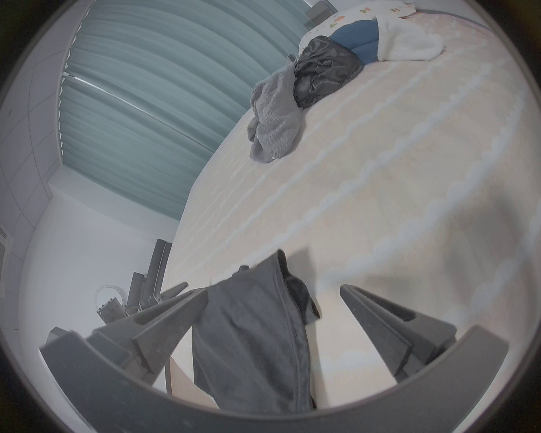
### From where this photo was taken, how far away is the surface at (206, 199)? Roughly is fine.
25 in

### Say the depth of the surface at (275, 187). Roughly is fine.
10 in

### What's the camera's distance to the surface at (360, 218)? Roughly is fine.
5 in

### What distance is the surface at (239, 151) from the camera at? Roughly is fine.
21 in

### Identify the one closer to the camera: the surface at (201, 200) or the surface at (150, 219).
the surface at (201, 200)

